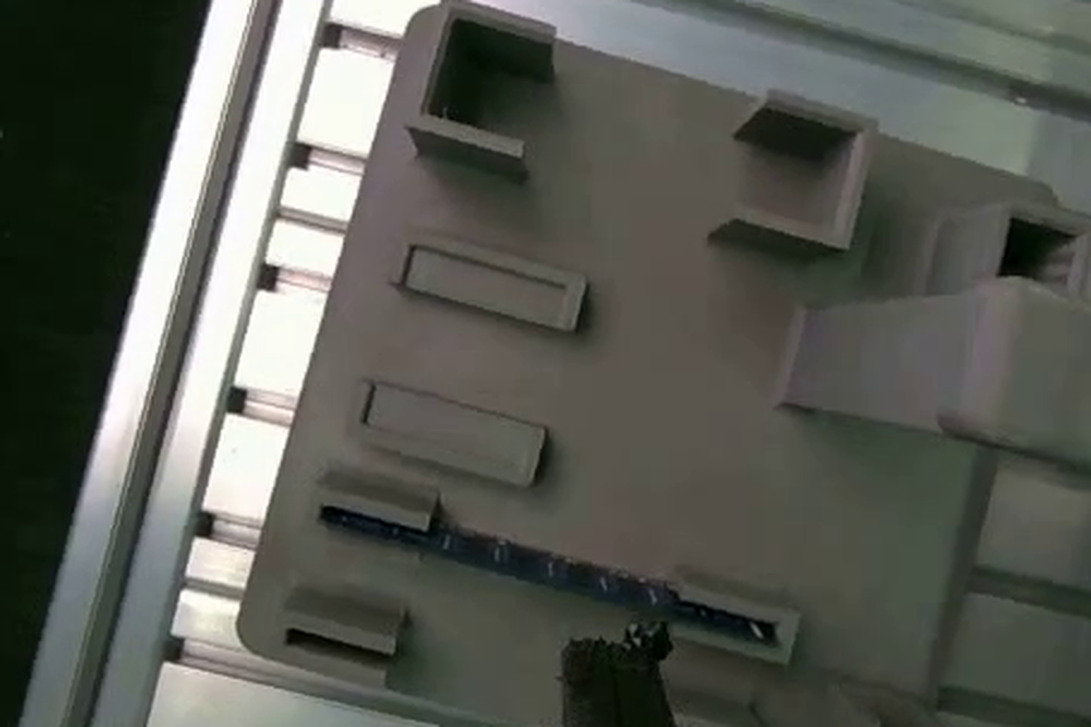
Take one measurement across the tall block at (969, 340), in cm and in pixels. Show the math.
True size ≈ 2.7 cm
Endpoints: (951, 432), (982, 282)
Size in pixels = √((982 − 951)² + (432 − 282)²) = 153 px
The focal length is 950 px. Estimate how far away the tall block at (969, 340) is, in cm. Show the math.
Distance = focal length × true size ÷ size in pixels = 950 × 2.7 ÷ 153 = 16.8 cm
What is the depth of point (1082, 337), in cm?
15.9
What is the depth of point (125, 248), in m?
1.064
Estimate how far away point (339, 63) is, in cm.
30.0
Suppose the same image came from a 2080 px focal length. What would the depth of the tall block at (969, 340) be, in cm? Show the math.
Distance = focal length × true size ÷ size in pixels = 2080 × 2.7 ÷ 153 = 36.7 cm
